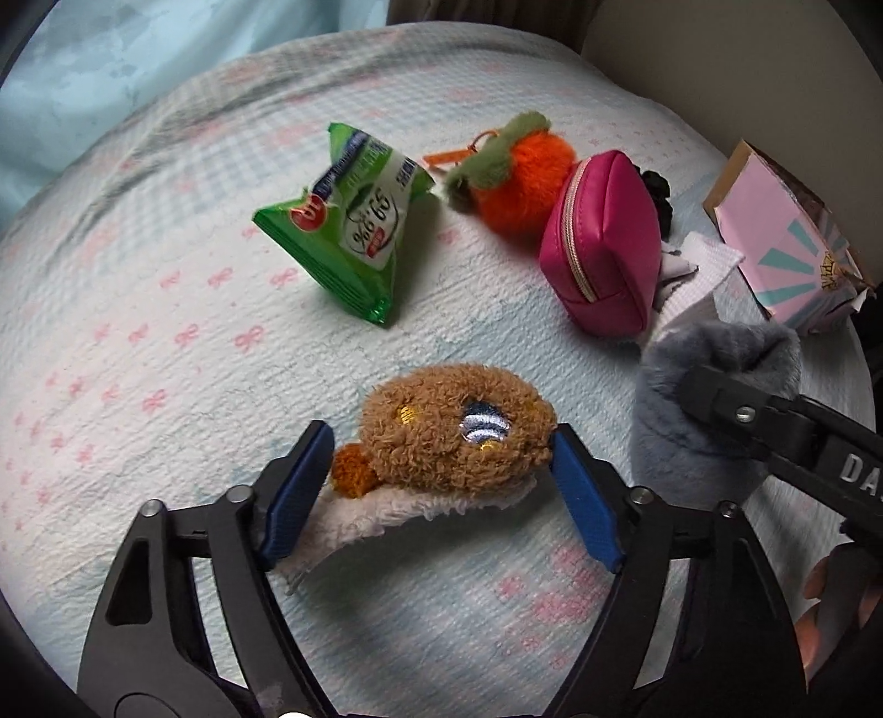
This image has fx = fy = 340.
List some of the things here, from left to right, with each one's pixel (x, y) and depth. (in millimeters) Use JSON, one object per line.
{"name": "green triangular snack packet", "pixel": [346, 230], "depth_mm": 132}
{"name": "orange fluffy plush toy", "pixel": [514, 176], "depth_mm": 164}
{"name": "pink zipper pouch", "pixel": [600, 253], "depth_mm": 130}
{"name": "black scrunchie", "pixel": [658, 188], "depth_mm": 223}
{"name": "white cloth", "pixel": [692, 301], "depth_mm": 144}

